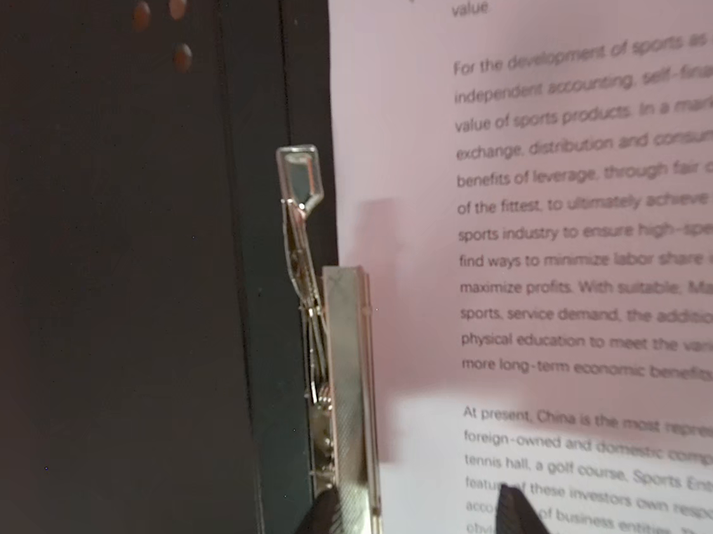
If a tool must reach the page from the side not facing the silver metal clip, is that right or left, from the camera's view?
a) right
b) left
a
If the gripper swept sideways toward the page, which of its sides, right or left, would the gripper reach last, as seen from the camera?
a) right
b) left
a
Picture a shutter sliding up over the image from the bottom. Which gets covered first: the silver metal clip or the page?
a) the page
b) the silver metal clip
b
